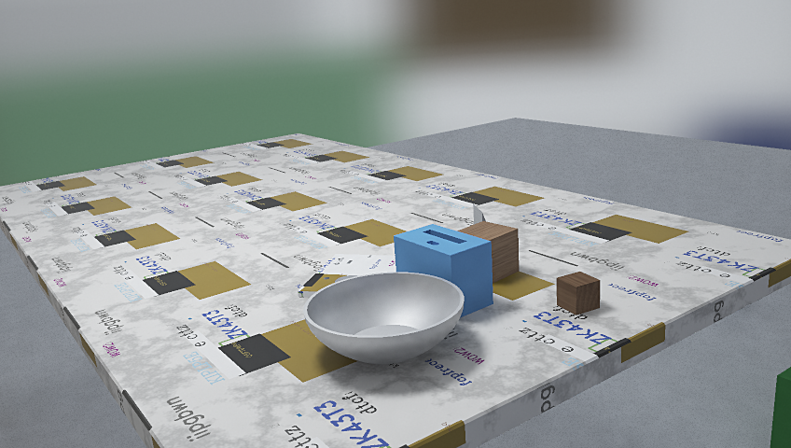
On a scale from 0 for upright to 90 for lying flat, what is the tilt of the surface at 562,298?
0 degrees

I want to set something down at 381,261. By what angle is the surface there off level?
0 degrees

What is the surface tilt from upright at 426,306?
44 degrees

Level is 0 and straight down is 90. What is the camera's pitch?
17 degrees

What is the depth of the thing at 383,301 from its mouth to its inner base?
4.3 cm

